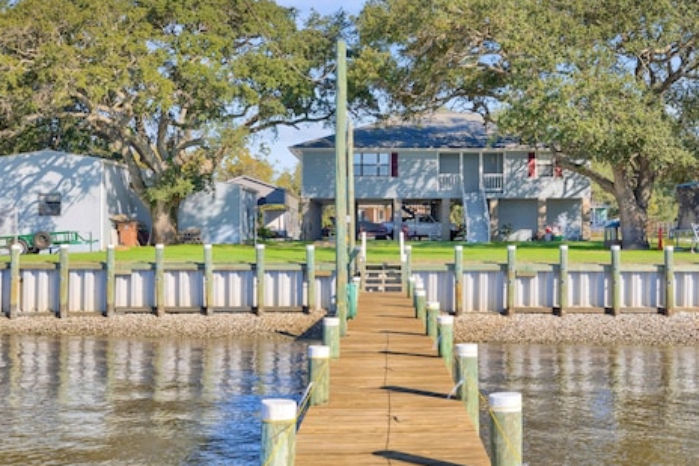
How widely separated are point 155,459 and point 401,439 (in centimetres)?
533

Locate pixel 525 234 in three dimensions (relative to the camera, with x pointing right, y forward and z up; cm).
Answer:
(988, 5203, -8)

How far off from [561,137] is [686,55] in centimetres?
725

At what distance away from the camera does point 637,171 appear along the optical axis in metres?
41.4

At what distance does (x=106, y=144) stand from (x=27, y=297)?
29.5 m

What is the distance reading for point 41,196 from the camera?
43.1 metres

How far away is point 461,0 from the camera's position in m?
33.8

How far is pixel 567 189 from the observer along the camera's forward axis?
51164mm

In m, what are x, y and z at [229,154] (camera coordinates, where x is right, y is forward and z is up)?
(-5.77, 45.32, 3.78)

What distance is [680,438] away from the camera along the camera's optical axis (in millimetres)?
14681

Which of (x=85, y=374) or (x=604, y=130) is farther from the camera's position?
(x=604, y=130)

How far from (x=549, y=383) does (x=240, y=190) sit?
3200 centimetres

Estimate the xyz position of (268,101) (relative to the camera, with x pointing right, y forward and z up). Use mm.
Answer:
(-3836, 44745, 6257)

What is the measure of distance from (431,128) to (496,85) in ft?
51.7

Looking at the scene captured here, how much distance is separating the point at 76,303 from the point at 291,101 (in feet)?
70.6

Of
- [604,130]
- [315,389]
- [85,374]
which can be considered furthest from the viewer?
[604,130]

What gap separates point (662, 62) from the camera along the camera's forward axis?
3793 centimetres

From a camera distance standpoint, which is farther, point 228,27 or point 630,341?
point 228,27

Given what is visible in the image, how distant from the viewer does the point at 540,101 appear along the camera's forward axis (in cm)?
3313

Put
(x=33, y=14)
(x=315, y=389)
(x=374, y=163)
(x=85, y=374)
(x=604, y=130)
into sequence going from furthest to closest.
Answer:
(x=374, y=163) > (x=33, y=14) > (x=604, y=130) > (x=85, y=374) > (x=315, y=389)

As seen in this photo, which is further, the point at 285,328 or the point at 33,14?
the point at 33,14

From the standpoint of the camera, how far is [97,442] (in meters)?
14.7

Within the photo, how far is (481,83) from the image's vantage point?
132ft
